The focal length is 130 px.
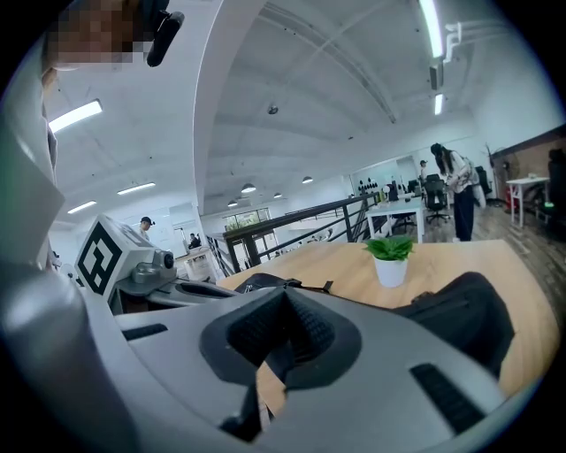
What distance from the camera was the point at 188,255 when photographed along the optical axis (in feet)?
6.664

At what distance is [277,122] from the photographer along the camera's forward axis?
3.131 metres

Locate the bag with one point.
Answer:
(459,318)

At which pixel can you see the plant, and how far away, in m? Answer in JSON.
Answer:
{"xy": [389, 257], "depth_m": 0.304}

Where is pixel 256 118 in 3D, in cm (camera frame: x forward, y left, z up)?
(279.1, 68.0, 262.3)

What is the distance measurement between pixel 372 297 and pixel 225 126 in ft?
13.125

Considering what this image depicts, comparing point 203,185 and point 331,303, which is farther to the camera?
point 203,185

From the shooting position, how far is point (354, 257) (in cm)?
59.8

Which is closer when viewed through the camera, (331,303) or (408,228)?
(331,303)

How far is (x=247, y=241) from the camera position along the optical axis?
96.5 centimetres

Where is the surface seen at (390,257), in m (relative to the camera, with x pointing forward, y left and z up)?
(0.302, -0.290, -0.095)

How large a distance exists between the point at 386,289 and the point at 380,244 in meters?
0.137

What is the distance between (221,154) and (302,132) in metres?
2.709

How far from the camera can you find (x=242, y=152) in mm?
4082

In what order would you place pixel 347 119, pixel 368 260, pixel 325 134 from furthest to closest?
pixel 325 134
pixel 347 119
pixel 368 260

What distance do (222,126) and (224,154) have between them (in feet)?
3.860

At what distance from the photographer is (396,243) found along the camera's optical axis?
30.9 cm

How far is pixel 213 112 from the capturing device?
0.961m

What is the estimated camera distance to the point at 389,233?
2.422m
